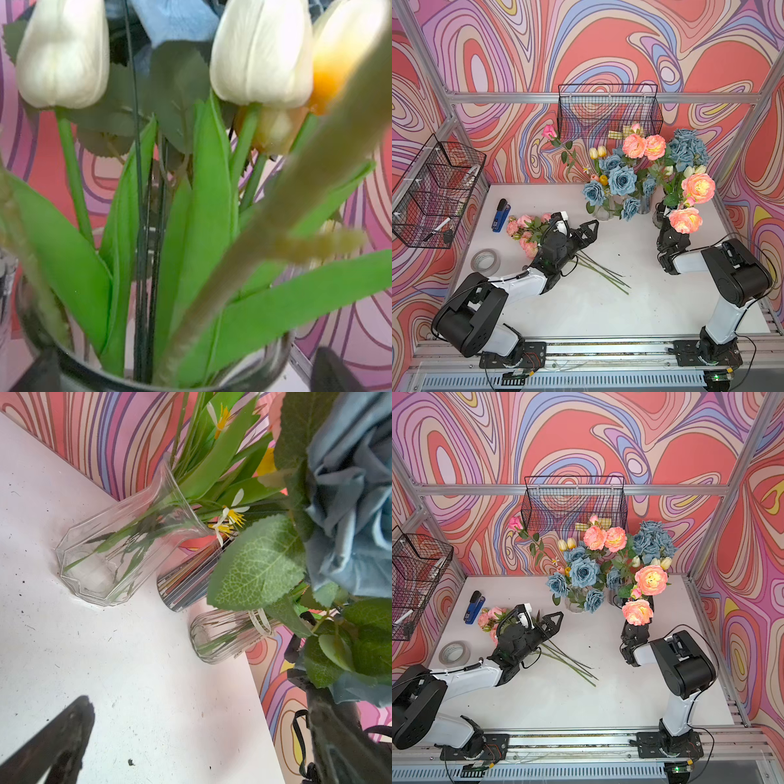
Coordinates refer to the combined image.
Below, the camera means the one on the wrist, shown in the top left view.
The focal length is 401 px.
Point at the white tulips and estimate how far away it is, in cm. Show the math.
Location: (64, 42)
Edges: (20, 40), (108, 40)
Size in the image = 108 - 20 = 88 px
Real size ≈ 3.0 cm
Distance from the camera = focal length * real size / size in the image = 401 * 3.0 / 88 = 13.7 cm
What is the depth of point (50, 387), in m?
0.09
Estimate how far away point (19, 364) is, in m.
0.31
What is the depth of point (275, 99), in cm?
13.1
